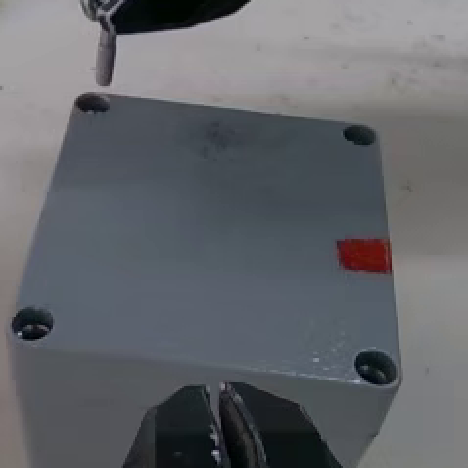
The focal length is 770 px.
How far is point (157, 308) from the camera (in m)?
0.141
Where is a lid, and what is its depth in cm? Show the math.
Pixel: (216, 241)
Edges: (42, 217), (388, 260)
Size in pixels = √((388 − 42)² + (260 − 217)²) = 349 px
Actual size ≈ 6.9 cm
Depth = focal length × actual size / size in pixels = 770 × 6.9 / 349 = 15.2 cm
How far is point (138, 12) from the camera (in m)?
0.158
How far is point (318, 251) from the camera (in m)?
0.153
